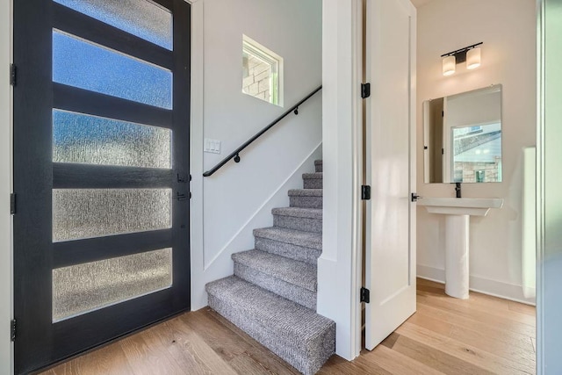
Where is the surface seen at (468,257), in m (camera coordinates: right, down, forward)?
(1.75, 0.66, 2.23)

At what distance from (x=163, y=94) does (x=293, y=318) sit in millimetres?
1777

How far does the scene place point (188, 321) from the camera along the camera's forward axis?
1.74 meters

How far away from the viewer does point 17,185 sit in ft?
4.03

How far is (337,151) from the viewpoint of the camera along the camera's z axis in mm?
1435

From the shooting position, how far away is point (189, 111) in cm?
186

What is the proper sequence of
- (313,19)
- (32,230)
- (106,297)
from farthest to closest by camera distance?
1. (313,19)
2. (106,297)
3. (32,230)

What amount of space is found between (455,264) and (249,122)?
233 cm

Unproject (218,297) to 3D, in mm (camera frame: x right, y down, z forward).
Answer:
(-475, 831, 1805)

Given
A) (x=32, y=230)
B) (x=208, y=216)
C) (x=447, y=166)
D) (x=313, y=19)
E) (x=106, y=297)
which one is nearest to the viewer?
(x=32, y=230)

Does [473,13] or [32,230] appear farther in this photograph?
[473,13]

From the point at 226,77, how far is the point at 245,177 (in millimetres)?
914

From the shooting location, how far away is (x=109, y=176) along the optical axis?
4.95ft

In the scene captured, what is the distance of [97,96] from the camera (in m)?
1.46

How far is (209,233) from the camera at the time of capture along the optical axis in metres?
1.99

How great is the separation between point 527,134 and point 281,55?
246 centimetres

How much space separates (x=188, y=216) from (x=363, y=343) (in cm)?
149

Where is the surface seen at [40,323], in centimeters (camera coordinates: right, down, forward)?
(-130, 74, 129)

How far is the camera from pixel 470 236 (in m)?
2.35

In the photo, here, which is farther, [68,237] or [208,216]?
[208,216]

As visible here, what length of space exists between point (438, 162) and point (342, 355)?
2.16 m

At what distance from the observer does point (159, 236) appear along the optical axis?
1722mm

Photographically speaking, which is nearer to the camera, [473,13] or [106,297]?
[106,297]
